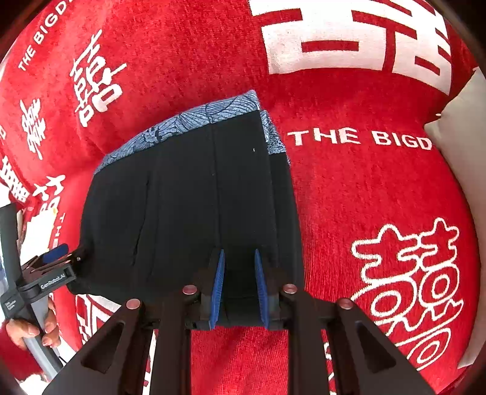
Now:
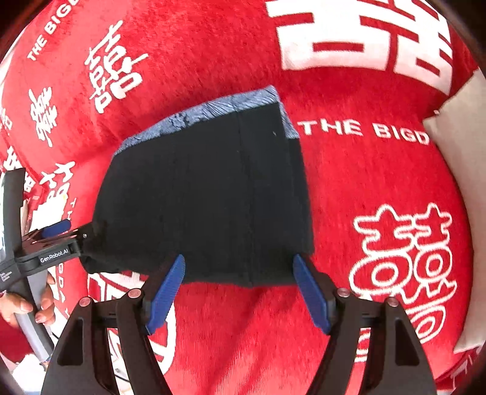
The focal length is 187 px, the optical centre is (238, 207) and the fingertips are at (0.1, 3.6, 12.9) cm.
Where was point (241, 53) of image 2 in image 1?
[223, 57]
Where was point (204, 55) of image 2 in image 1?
[183, 61]
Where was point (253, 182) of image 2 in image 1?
[220, 208]
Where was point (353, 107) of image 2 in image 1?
[349, 112]
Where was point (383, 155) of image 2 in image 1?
[383, 165]
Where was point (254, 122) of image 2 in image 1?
[231, 136]
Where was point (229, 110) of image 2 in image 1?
[203, 122]
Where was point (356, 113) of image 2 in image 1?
[352, 119]
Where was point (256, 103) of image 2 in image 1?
[233, 113]
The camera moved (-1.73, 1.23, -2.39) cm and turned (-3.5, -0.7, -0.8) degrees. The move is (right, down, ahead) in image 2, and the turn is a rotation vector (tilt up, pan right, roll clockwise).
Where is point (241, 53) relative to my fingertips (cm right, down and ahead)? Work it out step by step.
Same point in image 1: (223, 57)
Lens distortion: too large to triangulate
Depth ≈ 17.8 cm
Right of the camera ≈ 0.3 cm
Down from the camera ≈ -19.6 cm
Offset = (right, down, depth) - fingertips = (0.3, -19.6, 17.8) - (0.1, 3.6, 12.9) = (0.2, -23.2, 4.9) cm
Between the fingers? no
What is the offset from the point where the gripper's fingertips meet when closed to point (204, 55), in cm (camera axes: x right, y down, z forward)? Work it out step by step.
Same point in image 1: (183, 61)
Lens distortion: too large to triangulate
Depth ≈ 18.2 cm
Right of the camera ≈ -4.5 cm
Down from the camera ≈ -19.9 cm
Offset = (right, down, depth) - fingertips = (-4.5, -19.9, 18.2) - (0.1, 3.6, 12.9) = (-4.6, -23.5, 5.3) cm
Between the fingers? no
